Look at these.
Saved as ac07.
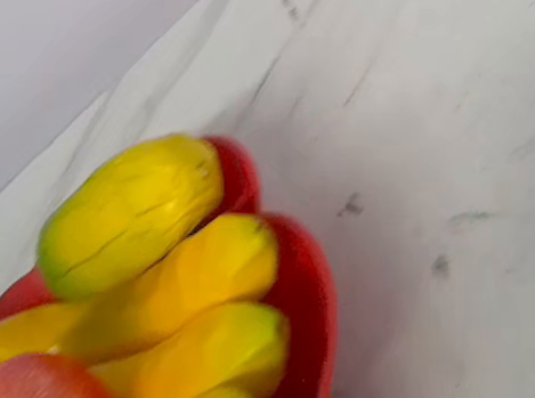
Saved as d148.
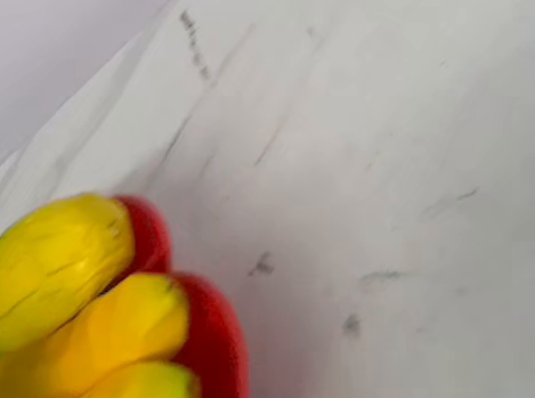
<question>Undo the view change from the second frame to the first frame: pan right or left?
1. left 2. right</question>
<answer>2.</answer>
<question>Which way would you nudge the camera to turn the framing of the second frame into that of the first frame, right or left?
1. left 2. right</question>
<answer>1.</answer>
